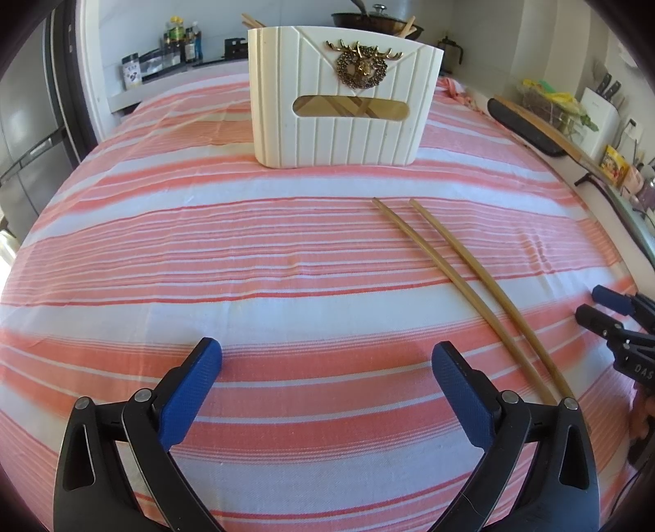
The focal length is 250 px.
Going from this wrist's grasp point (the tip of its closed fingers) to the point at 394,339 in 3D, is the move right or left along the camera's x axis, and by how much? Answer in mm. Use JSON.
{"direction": "right", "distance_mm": 35}

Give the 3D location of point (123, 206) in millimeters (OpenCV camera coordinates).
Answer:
(-182, -58, 169)

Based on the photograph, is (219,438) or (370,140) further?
(370,140)

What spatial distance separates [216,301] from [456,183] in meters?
0.23

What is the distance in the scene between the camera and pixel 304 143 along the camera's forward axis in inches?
7.46

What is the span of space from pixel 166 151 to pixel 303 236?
0.21m

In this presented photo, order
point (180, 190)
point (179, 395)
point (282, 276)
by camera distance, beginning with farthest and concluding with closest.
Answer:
point (180, 190) > point (282, 276) > point (179, 395)

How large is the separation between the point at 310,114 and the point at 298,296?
0.459 feet

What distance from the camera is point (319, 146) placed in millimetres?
194

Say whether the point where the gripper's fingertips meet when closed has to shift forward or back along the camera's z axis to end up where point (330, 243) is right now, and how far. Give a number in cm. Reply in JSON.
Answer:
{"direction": "forward", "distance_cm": 2.4}

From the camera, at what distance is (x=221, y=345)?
11.2cm

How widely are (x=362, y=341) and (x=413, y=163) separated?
0.19 meters

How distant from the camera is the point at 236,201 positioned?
17.4 centimetres

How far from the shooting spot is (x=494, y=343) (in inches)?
4.65

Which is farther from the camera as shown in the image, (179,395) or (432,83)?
(432,83)

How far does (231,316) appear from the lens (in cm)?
12.1

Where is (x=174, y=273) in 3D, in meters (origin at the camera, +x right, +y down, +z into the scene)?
(-0.091, 0.002, 0.133)

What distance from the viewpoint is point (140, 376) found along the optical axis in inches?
3.73

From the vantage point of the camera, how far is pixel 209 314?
12.1cm

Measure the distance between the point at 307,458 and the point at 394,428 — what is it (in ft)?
0.13

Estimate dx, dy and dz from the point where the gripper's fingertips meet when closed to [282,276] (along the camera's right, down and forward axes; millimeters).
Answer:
(-23, -32, 7)

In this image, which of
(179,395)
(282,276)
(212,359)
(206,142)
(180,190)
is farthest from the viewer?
(206,142)

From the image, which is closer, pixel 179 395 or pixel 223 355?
pixel 179 395

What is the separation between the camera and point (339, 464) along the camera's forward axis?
83mm

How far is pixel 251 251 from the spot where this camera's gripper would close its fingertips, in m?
0.07

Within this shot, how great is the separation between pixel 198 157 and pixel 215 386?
216 mm

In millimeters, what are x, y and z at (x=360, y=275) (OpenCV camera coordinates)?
(20, 3, 142)
